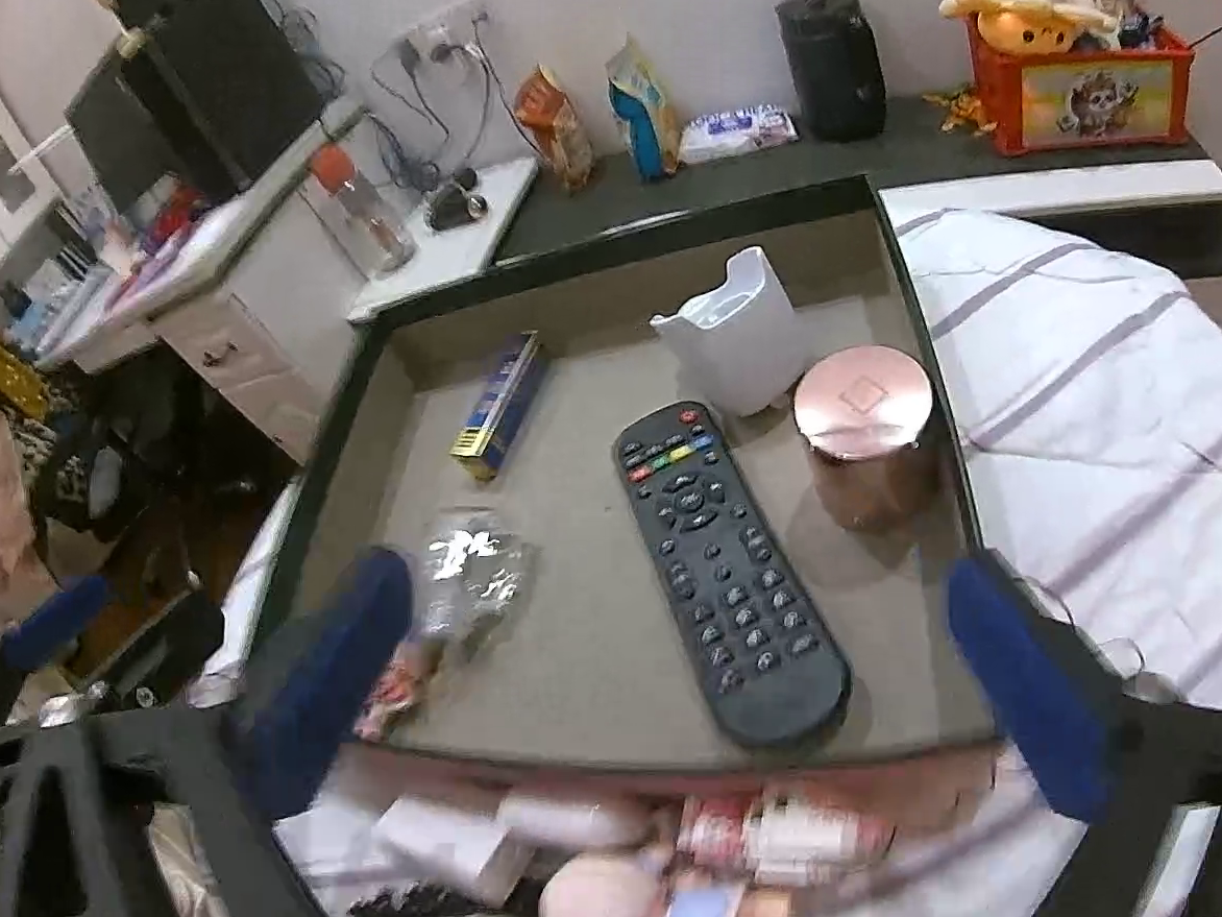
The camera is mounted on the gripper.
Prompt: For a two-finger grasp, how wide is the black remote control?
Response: That'd be about 4.2 cm.

